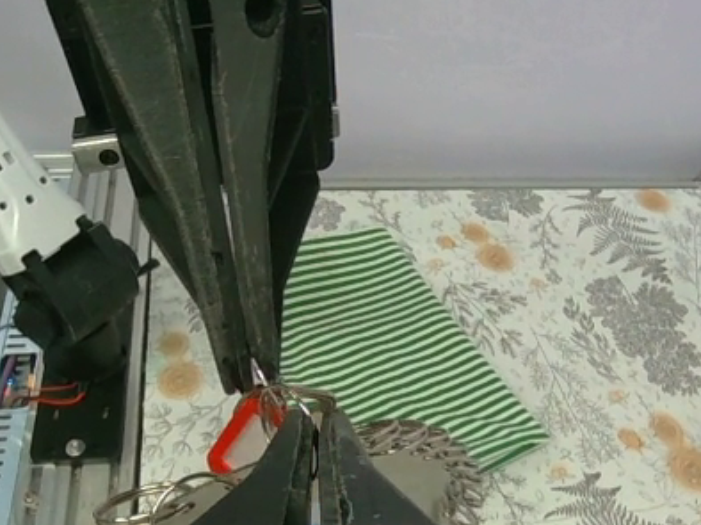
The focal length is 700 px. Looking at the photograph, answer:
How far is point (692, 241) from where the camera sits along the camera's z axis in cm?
80.7

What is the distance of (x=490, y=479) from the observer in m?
0.563

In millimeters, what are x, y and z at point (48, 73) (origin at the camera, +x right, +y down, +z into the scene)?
(-314, -195, 731)

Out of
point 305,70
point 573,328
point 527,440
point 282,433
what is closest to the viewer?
point 282,433

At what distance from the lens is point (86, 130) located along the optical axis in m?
0.205

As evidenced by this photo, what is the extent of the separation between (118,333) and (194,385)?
3.09 inches

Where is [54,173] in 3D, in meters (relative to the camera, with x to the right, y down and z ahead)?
(-0.328, -0.098, 0.770)

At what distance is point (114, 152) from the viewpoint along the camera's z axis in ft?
0.677

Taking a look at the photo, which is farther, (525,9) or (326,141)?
(525,9)

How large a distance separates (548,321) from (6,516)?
1.685 ft

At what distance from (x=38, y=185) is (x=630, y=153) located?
0.727 meters

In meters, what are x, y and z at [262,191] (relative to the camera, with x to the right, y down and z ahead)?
(-0.020, -0.016, 0.158)

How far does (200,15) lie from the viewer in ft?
0.515

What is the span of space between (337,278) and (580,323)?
0.811 ft

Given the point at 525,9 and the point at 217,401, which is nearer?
the point at 217,401

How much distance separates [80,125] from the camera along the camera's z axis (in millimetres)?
207

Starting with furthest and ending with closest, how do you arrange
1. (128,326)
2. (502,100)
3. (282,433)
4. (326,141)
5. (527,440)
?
(502,100), (128,326), (527,440), (326,141), (282,433)

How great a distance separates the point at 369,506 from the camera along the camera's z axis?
88mm

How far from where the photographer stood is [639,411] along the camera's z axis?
2.066 ft

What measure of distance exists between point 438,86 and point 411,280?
242 millimetres

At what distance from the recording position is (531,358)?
2.160 feet

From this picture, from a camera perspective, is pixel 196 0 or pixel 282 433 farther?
pixel 196 0

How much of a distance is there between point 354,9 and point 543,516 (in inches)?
20.33
